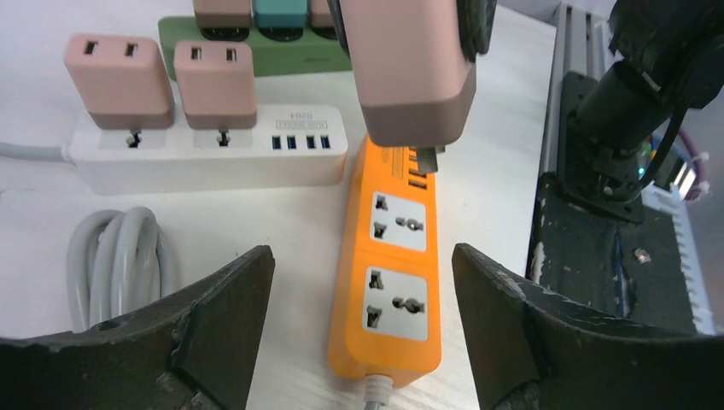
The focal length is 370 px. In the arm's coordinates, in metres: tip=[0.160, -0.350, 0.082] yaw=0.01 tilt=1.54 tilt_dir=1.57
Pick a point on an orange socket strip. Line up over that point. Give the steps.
Orange socket strip: at (385, 311)
Spot straight below the gripper: (362, 252)
Gap right in the picture ~ 0.018 m
Gap up in the picture ~ -0.006 m
Picture right, in the arm's axes = (cos(yaw), sin(yaw)) = (cos(0.01), sin(0.01)) = (1.000, 0.010)
Picture up, in the arm's axes = (-sin(yaw), cos(yaw)) = (-0.010, 1.000)
Move = gap right * picture right + gap up * picture up = 0.018 * (1.000, 0.010) + (-0.006) * (-0.010, 1.000) = (0.018, -0.006) m
New position = tip + move = (0.160, -0.350) + (0.018, -0.006) = (0.178, -0.356) m
Length of the move = sqrt(0.018**2 + (-0.006)**2) = 0.019 m
Already lined up (within 0.02 m)? 0.019 < 0.02, so yes
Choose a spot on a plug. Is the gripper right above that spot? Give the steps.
Plug: at (113, 63)
Spot straight below the gripper: (362, 252)
Gap right in the picture ~ -0.127 m
Gap up in the picture ~ 0.093 m
Picture right, in the arm's axes = (cos(yaw), sin(yaw)) = (cos(0.01), sin(0.01)) = (1.000, 0.010)
Picture up, in the arm's axes = (-sin(yaw), cos(yaw)) = (-0.010, 1.000)
Move = gap right * picture right + gap up * picture up = -0.127 * (1.000, 0.010) + 0.093 * (-0.010, 1.000) = (-0.128, 0.092) m
New position = tip + move = (0.160, -0.350) + (-0.128, 0.092) = (0.032, -0.258) m
Length of the move = sqrt((-0.128)**2 + 0.092**2) = 0.158 m
Lined up (within 0.02 m)? 0.158 >= 0.02, so no
